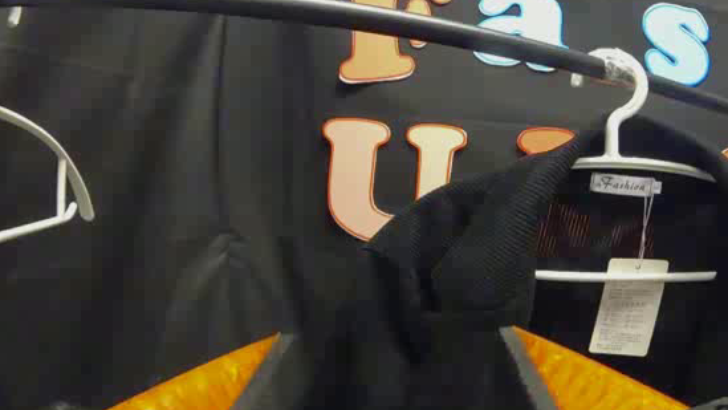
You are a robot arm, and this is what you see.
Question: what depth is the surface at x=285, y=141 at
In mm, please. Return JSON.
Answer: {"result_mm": 1139}

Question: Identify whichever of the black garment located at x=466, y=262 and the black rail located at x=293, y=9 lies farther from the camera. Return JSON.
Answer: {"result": "black garment"}

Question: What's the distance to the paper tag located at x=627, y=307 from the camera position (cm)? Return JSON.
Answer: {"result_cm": 27.2}

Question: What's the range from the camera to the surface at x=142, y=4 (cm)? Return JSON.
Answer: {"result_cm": 18.0}

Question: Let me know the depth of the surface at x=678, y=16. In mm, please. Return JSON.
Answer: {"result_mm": 781}

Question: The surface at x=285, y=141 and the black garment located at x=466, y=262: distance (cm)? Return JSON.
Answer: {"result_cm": 93.4}

